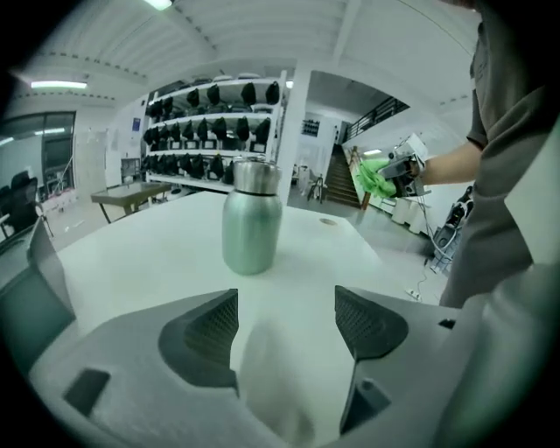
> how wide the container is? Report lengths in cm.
7.0
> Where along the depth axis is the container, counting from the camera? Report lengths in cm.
13.9
